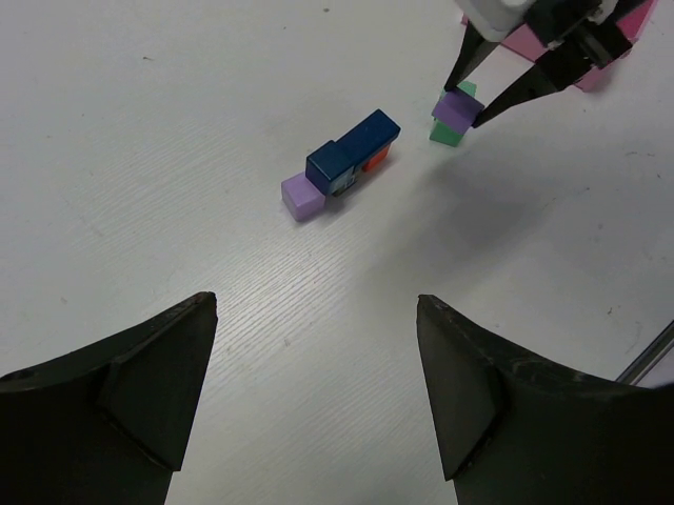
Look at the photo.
Quick one: the blue brick at [377, 130] narrower than 50 millimeters? Write 1 for yes and 0 for no.
Answer: 1
Would the purple cube at [302, 199] turn out narrow enough for fingers spreading to 10 millimeters? Write 1 for yes and 0 for no.
Answer: 0
what's the camera-frame offset from the blue brick at [377, 130] to the purple cube at [302, 199] (left/right, up/down, forward/back)? Use mm.
Answer: Left 66 millimeters, down 62 millimeters and back 8 millimeters
